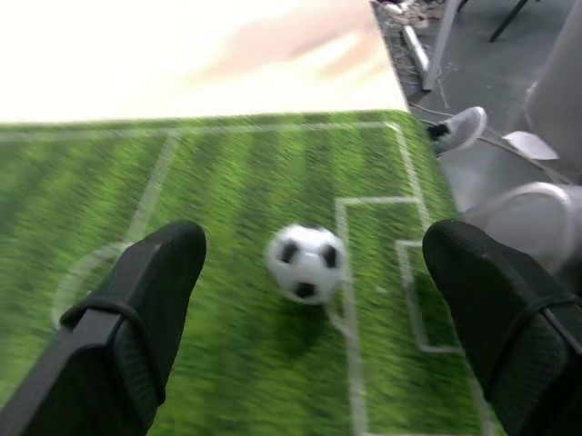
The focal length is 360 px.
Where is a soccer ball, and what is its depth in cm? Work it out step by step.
Position in the image: (306, 254)
Opposite edges: (267, 261), (343, 267)
Size in pixels = √((343 - 267)² + (267 - 261)²) = 76 px
Physical size ≈ 2.3 cm
Depth = focal length · physical size / size in pixels = 360 · 2.3 / 76 = 10.9 cm
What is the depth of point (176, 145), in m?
0.188
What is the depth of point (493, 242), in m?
0.080
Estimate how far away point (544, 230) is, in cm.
29.9
